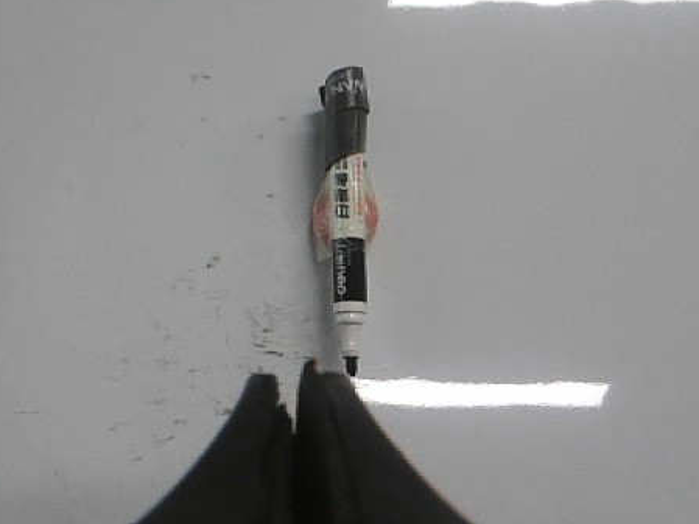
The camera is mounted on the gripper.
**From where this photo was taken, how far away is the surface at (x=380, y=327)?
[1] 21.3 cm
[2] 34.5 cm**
[2] 34.5 cm

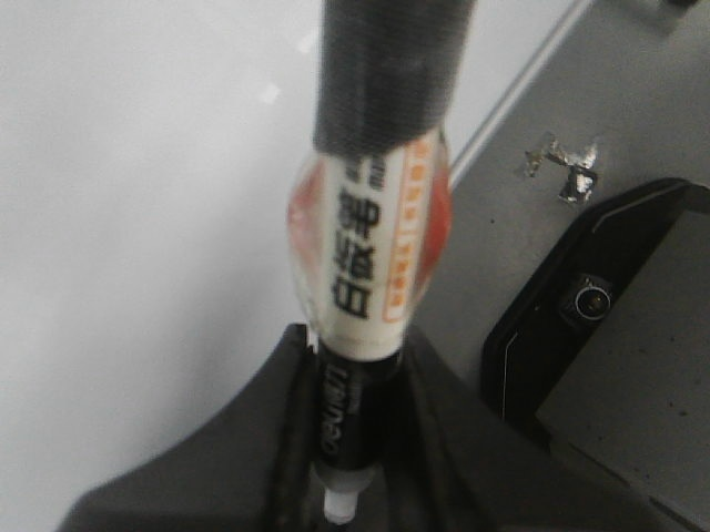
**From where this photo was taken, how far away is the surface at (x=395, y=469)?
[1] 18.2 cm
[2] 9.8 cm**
[2] 9.8 cm

